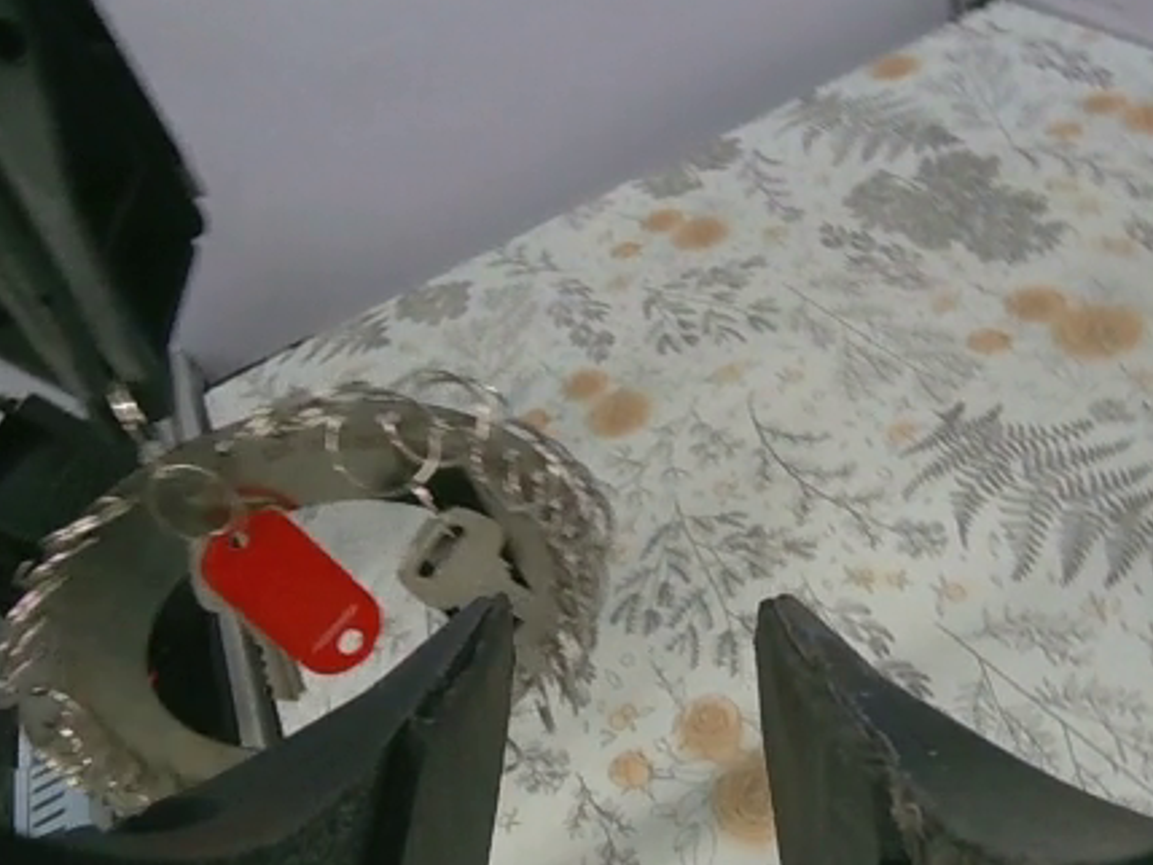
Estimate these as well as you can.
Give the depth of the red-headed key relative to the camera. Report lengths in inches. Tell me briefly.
In this image, the depth of the red-headed key is roughly 8.8 inches.
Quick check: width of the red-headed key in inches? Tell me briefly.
The real-world width of the red-headed key is close to 0.9 inches.
